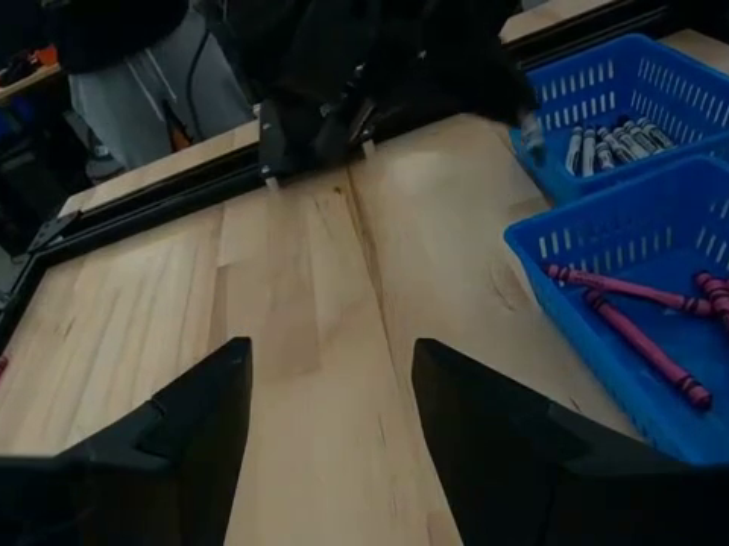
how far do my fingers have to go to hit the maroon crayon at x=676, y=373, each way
right: 17.2 cm; down: 6.7 cm; forward: 10.7 cm
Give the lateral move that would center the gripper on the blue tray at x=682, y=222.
right: 21.2 cm
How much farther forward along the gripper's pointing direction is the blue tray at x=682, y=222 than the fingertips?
17.7 cm
